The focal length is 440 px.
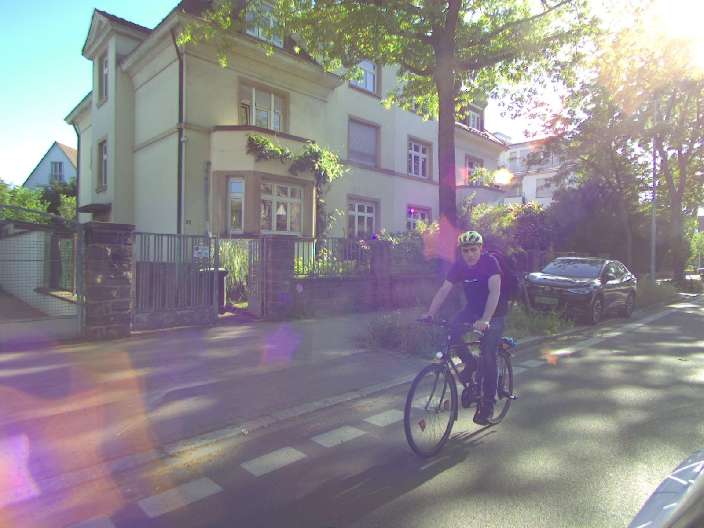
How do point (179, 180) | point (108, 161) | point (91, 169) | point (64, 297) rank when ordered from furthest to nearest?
1. point (91, 169)
2. point (108, 161)
3. point (179, 180)
4. point (64, 297)

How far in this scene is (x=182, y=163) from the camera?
12.9 metres

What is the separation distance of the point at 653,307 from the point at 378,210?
34.4 ft

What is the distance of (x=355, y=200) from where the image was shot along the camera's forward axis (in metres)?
18.4

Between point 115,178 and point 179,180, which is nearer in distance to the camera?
point 179,180

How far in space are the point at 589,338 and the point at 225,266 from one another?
8765mm

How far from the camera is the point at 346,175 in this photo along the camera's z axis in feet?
58.3

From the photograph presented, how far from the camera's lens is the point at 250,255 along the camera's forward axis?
10.2 m

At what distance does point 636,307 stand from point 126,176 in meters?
17.3

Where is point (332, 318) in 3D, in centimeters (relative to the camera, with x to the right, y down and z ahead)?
(-43, 114, 946)

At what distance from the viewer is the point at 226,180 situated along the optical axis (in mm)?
13172

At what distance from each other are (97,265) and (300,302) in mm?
4201

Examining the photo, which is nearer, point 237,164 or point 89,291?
point 89,291

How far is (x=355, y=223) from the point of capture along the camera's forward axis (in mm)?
18397

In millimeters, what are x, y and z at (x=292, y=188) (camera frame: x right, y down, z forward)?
(-2203, -2688, 15901)

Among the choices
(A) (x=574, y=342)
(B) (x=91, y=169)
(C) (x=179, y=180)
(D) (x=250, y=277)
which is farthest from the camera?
(B) (x=91, y=169)

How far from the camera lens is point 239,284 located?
11837 mm

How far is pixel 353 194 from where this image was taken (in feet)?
59.3

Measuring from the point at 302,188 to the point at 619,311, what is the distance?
1047 cm

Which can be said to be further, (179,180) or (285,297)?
(179,180)

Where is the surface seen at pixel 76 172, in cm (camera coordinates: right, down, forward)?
(-1382, -441, 2121)

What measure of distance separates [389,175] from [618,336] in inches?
483

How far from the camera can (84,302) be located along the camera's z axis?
6.94 m
